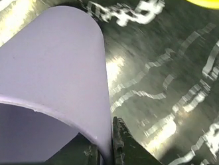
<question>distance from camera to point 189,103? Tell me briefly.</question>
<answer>The camera sees point 189,103 at a depth of 263 millimetres.</answer>
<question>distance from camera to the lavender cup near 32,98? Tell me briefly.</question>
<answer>The camera sees the lavender cup near 32,98 at a depth of 99 millimetres.</answer>
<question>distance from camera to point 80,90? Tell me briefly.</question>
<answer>The camera sees point 80,90 at a depth of 121 millimetres.</answer>
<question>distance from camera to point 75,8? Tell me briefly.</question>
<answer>The camera sees point 75,8 at a depth of 220 millimetres.</answer>
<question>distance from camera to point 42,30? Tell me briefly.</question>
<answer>The camera sees point 42,30 at a depth of 160 millimetres.</answer>
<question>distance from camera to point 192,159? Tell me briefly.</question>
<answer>The camera sees point 192,159 at a depth of 288 millimetres.</answer>
